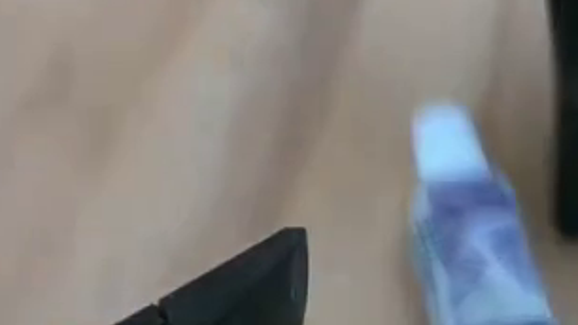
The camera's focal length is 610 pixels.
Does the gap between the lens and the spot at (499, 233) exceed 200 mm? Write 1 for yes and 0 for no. 0
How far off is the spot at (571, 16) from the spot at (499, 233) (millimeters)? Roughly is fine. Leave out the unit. 48
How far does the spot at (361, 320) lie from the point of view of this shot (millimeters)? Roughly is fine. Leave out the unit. 132
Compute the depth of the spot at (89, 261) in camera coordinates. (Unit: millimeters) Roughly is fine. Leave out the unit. 142
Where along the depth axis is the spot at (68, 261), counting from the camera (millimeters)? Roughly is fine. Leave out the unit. 142
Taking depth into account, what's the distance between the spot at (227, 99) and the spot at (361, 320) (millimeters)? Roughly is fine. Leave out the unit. 68
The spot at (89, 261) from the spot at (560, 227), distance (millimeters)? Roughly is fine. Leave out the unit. 104
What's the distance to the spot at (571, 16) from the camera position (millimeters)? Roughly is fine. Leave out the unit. 121
